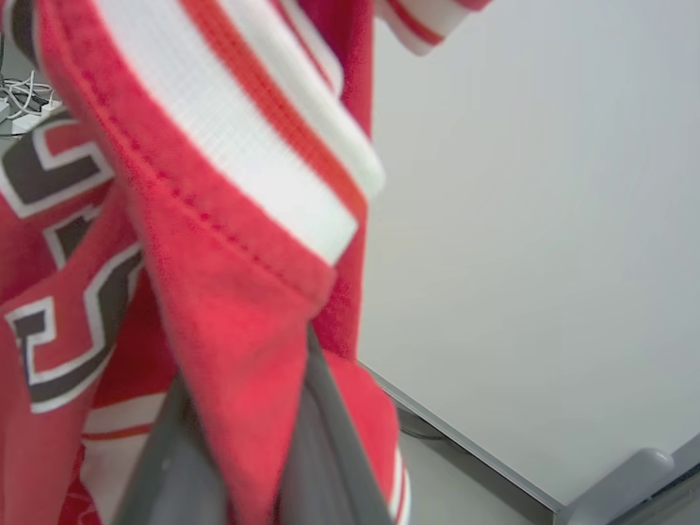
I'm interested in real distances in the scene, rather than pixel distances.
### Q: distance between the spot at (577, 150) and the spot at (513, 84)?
101 mm

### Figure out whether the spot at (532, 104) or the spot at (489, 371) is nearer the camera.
the spot at (532, 104)

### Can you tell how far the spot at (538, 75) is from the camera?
544 mm

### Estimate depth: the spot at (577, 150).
557 mm

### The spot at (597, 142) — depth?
548 mm

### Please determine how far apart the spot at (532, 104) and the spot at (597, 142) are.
79 mm

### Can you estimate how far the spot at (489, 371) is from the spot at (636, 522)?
274 mm

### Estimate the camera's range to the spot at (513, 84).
555 mm

